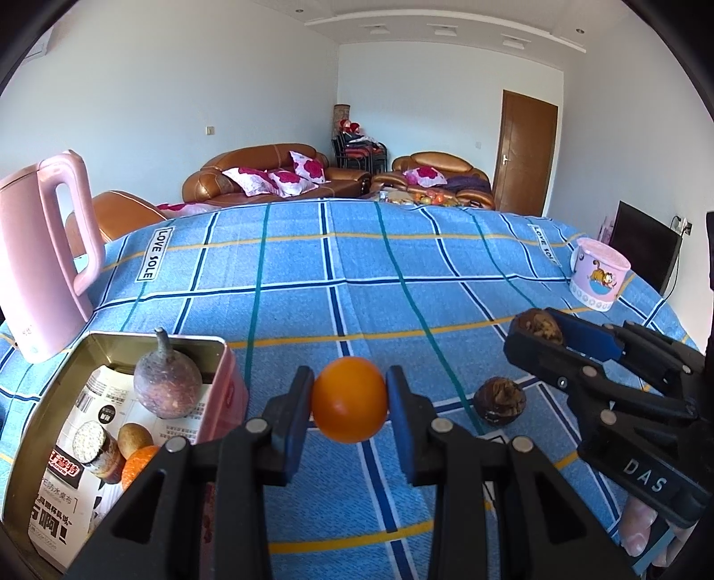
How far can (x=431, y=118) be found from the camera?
10.545 ft

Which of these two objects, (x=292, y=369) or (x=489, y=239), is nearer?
(x=292, y=369)

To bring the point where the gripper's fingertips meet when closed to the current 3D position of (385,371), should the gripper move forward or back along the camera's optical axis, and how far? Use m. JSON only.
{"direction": "forward", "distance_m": 0.069}

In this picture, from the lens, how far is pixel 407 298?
276 millimetres

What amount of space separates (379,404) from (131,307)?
0.299m

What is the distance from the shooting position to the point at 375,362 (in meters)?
0.206

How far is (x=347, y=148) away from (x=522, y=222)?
3697 millimetres

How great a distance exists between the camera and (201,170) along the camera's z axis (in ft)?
6.535

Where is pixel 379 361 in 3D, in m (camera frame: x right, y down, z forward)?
(0.023, 0.044, 0.208)

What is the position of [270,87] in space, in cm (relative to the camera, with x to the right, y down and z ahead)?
(-92.5, -254.1, 233.7)

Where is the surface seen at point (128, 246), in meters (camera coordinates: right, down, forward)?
(-0.325, -0.087, 0.297)

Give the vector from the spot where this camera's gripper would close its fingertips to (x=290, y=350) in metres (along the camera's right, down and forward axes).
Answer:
(-0.047, 0.001, 0.083)

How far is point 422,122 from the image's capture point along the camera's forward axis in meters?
3.299

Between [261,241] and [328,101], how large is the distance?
14.206 feet

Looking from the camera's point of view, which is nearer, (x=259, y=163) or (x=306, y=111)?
(x=259, y=163)

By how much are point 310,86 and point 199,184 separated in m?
2.404

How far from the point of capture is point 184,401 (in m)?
0.137

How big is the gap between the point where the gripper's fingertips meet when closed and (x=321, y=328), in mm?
109

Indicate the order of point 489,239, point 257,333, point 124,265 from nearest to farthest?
point 257,333 < point 124,265 < point 489,239

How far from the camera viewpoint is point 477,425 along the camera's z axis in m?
0.159

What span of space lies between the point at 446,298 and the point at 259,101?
3.254m

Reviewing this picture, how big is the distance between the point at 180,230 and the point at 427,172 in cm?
333.4

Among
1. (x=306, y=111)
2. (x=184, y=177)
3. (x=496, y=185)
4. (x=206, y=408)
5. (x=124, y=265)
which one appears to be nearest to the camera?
(x=206, y=408)

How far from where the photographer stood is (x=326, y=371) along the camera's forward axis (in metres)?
0.114

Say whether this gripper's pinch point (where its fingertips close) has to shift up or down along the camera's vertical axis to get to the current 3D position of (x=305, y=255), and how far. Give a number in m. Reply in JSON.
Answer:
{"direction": "up", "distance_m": 0.092}

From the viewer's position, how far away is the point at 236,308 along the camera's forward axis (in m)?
0.250

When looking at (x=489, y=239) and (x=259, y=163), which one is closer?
(x=489, y=239)
